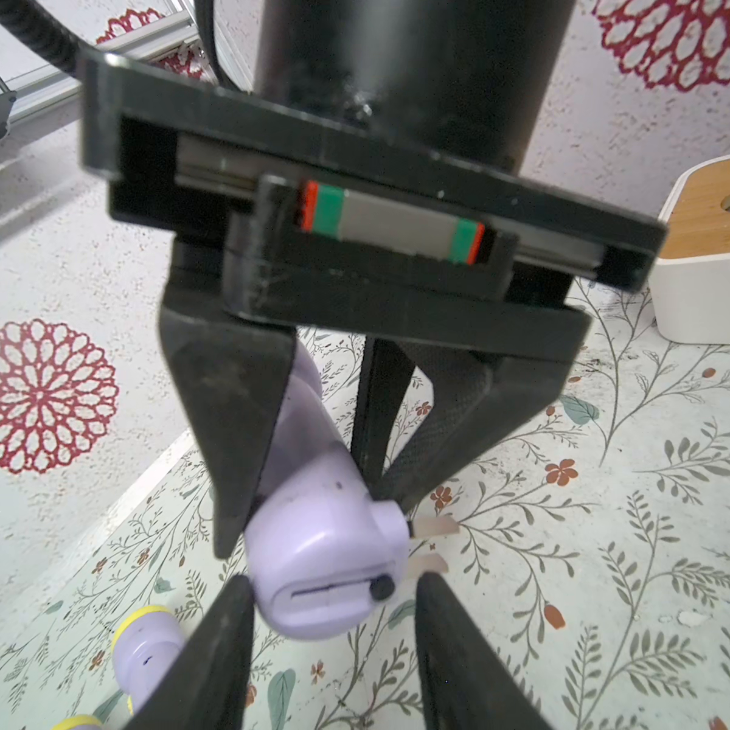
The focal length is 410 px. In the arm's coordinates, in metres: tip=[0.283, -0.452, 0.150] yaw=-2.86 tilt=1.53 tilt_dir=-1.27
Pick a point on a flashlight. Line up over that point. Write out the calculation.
Flashlight: pixel (312, 506)
Going straight down, the gripper lands at: (342, 592)
Gap right in the picture ~ 0.003 m
Gap up in the picture ~ 0.007 m
Picture right, in the arm's axes = (cos(yaw), sin(yaw)) = (cos(-2.86), sin(-2.86)) = (-0.961, -0.278)
Picture up, in the arm's axes = (-sin(yaw), cos(yaw)) = (0.278, -0.961)
Move = gap right * picture right + gap up * picture up = 0.003 * (-0.961, -0.278) + 0.007 * (0.278, -0.961) = (-0.001, -0.008) m
New position = tip + move = (0.283, -0.452) + (-0.001, -0.008) = (0.282, -0.460) m
Distance to move = sqrt((-0.001)**2 + (-0.008)**2) = 0.008 m
Lined up before moving (within 0.02 m)? 0.008 < 0.02, so yes
